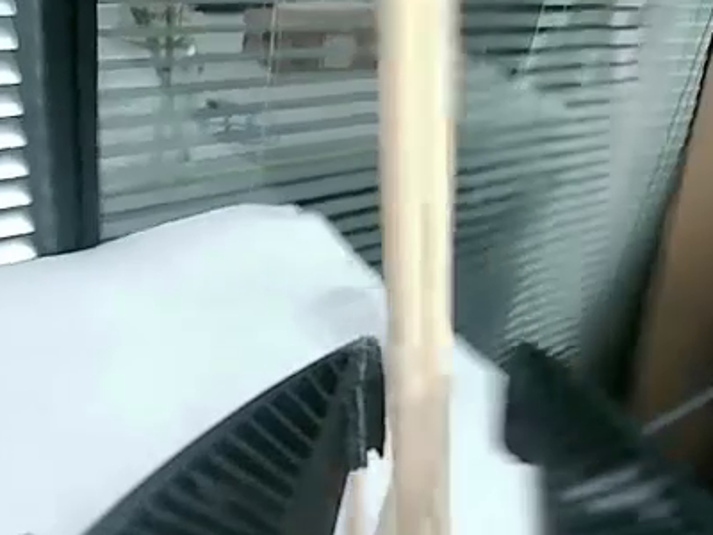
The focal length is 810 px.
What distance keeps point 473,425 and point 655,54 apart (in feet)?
2.061

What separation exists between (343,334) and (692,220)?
659mm

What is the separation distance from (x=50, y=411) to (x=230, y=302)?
14.8cm

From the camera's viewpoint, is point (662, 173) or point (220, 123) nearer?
point (220, 123)

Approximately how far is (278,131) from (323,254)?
0.451ft

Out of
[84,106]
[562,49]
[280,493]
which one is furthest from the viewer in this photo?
[562,49]

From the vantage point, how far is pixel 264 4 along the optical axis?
2.194 feet

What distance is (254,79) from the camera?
697 mm

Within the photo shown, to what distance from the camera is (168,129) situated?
2.223 ft

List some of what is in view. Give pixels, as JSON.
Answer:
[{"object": "chopstick", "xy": [419, 72]}]

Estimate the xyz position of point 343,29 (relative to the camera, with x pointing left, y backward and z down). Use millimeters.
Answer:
(12, -724, -216)

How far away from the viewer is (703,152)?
0.994 m

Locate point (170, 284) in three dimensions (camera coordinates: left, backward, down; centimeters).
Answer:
(13.9, -61.6, 1.2)

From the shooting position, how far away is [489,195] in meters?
0.916

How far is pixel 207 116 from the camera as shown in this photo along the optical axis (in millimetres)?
692

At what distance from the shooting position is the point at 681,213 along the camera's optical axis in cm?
103.0

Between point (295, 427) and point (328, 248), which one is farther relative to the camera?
point (328, 248)

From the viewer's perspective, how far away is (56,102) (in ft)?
1.930
